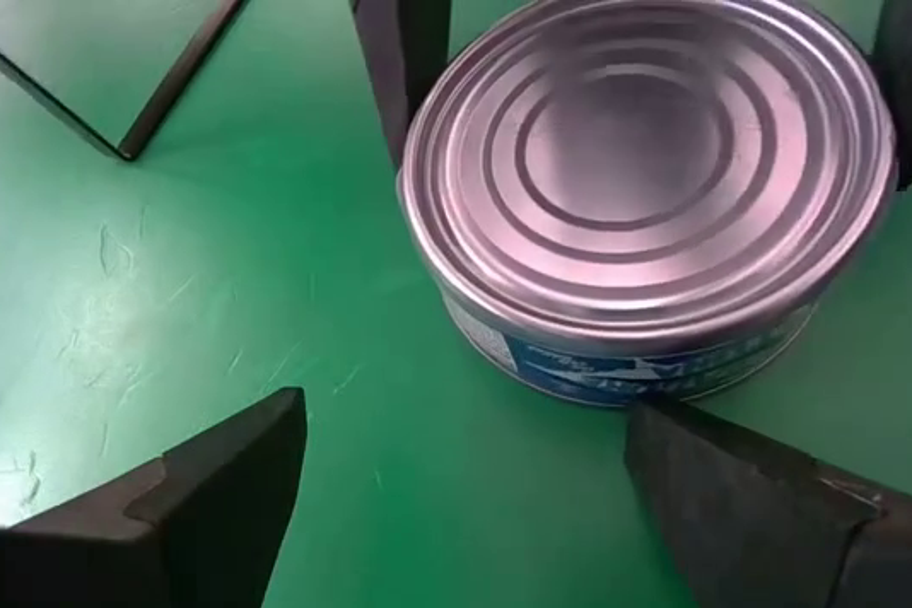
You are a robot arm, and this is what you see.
In this wrist-cam shot, should you move up or down to point straight at the thin dark bar seen at (200, 45)?
up

Should the end effector go left or right so it's aligned with the tuna can?
right

does the gripper need to shift right to line up with the thin dark bar seen at (200, 45)
no

Is moving up or moving down in the wrist cam view what aims the gripper at the tuna can?
up

How far ahead along the tool axis is the thin dark bar seen at (200, 45) from the TCP? A rough figure will do.
about 12cm

